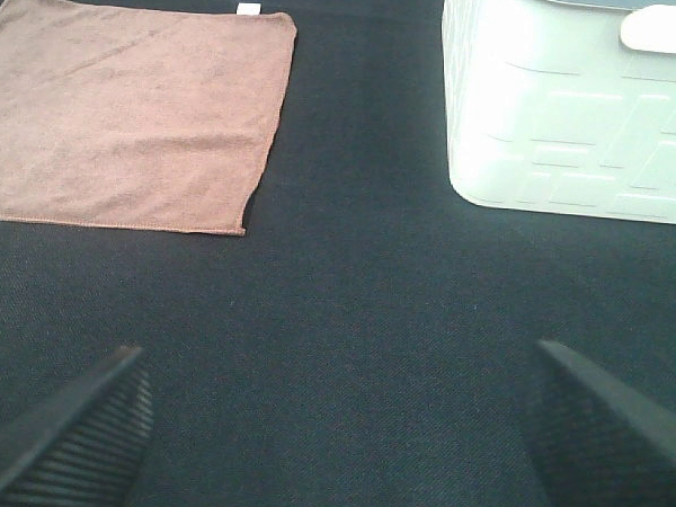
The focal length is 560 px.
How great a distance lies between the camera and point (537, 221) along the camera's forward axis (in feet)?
1.513

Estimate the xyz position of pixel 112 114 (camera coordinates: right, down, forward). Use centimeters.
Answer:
(-21.0, -12.9, 52.3)

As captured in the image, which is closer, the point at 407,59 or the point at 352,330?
the point at 352,330

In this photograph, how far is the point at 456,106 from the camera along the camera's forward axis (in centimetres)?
46.6

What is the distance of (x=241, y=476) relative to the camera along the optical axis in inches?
13.18

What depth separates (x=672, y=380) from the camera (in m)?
0.381

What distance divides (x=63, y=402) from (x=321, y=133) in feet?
1.467

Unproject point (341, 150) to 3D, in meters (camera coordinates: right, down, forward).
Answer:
(0.004, -0.093, 0.505)

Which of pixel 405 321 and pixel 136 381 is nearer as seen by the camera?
pixel 136 381

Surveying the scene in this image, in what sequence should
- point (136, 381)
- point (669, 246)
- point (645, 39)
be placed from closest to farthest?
point (136, 381), point (645, 39), point (669, 246)

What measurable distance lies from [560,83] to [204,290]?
0.915 feet

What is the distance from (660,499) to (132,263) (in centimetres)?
39.9

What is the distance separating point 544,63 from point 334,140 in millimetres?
211

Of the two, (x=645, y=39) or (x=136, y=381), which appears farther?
(x=645, y=39)

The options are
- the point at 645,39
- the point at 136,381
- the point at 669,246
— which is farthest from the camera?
the point at 669,246

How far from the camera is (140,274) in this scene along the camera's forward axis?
41.7cm

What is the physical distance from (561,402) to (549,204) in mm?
377

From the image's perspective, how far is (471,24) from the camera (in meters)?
0.410

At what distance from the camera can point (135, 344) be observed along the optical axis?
1.257ft

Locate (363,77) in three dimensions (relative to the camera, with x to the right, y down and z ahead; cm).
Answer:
(2.6, -17.9, 57.0)

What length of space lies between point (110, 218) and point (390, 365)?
0.248m

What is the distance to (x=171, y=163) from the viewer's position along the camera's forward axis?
0.488m

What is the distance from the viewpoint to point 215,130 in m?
0.513
